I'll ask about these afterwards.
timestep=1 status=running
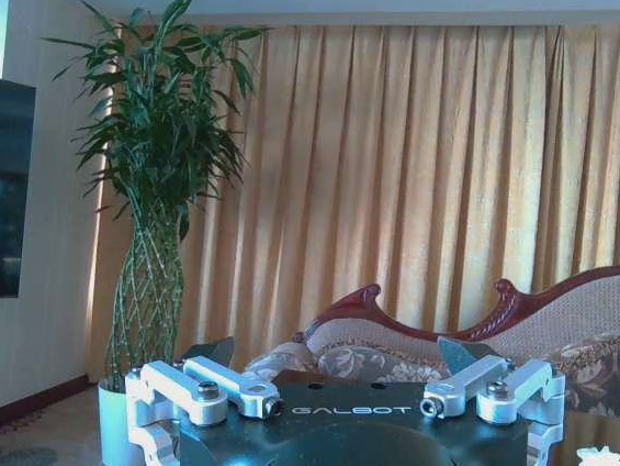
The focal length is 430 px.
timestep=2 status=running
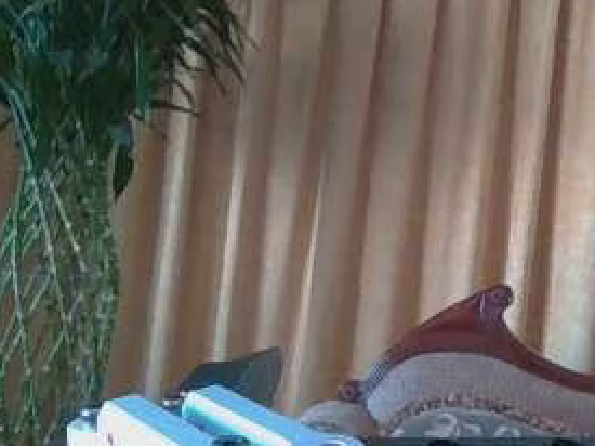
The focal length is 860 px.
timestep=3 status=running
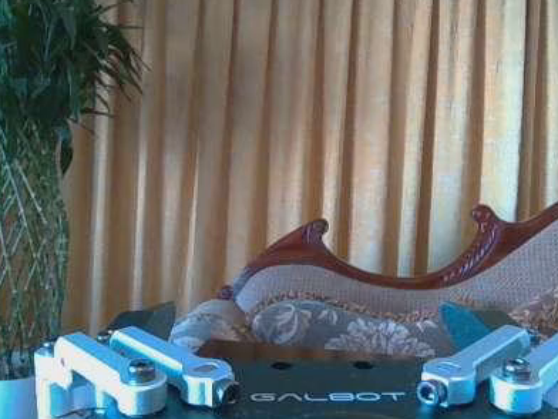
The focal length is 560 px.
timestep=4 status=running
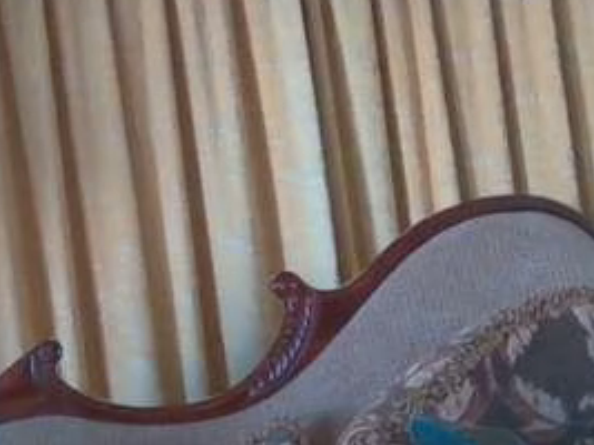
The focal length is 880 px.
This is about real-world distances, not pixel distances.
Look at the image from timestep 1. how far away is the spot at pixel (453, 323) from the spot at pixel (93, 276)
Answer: About 2.24 meters, straight-line.
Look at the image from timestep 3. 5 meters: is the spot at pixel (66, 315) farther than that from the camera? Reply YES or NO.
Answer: NO.
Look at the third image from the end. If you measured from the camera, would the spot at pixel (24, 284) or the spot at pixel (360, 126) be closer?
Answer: That's the spot at pixel (24, 284).
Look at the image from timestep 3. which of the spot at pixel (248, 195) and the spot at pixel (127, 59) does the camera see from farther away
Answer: The spot at pixel (248, 195) is farther.
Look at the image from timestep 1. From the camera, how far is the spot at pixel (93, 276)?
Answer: Close to 2.78 meters.
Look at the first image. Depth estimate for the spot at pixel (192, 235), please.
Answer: About 2.70 meters.
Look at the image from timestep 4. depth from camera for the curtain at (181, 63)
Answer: The depth is 2.53 meters.
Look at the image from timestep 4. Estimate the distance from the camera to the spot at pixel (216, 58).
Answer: It's about 2.55 meters away.
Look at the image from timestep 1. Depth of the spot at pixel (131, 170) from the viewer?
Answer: 1.94 meters.
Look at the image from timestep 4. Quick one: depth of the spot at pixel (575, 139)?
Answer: Roughly 2.81 meters.
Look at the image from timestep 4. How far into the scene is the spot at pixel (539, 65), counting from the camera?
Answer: Maybe 2.79 meters.
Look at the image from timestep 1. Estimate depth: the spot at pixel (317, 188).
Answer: Roughly 2.58 meters from the viewpoint.
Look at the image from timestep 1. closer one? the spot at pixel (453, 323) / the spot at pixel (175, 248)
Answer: Looks like the spot at pixel (175, 248).
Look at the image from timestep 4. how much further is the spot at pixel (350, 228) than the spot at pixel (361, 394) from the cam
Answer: Around 0.69 meters, I think.
